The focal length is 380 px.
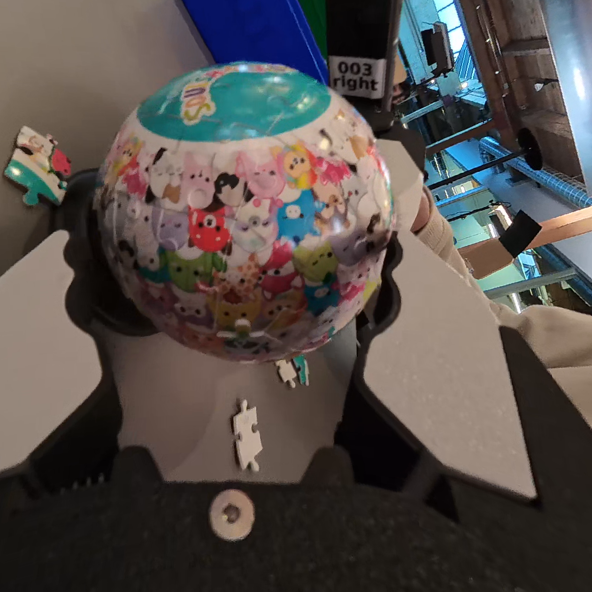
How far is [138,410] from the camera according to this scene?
16.7 cm

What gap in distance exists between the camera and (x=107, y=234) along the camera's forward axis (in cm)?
11.7

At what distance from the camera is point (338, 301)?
0.13 metres

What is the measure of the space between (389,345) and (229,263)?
0.163 ft

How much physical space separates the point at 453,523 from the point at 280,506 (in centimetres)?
2.2

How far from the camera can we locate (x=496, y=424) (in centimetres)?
7.3

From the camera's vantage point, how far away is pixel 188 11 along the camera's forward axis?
14.86 inches

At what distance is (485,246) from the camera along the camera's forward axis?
8.854 ft

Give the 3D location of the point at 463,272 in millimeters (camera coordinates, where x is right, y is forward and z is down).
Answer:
(170, 434, -30)

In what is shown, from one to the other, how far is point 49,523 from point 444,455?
0.189 ft

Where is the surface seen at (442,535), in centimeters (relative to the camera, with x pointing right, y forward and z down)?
(1.7, 5.5, 2.9)

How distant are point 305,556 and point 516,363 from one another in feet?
0.19

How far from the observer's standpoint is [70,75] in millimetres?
179

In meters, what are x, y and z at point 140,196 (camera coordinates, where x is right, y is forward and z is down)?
(-0.048, 0.107, -0.031)

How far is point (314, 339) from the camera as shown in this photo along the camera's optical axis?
0.14 m

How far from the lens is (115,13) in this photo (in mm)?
238

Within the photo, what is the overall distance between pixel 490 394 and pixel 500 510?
2.1cm
